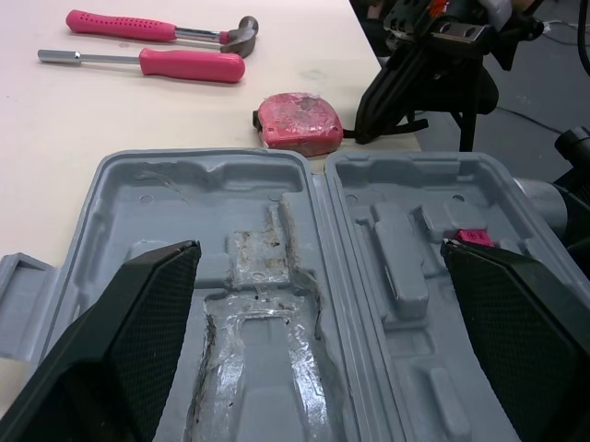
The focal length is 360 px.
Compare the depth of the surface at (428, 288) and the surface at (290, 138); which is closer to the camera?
Going with the surface at (428, 288).
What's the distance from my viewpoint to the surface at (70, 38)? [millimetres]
The camera is 350 mm from the surface at (70, 38).
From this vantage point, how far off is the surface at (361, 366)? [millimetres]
It's about 151 mm away.
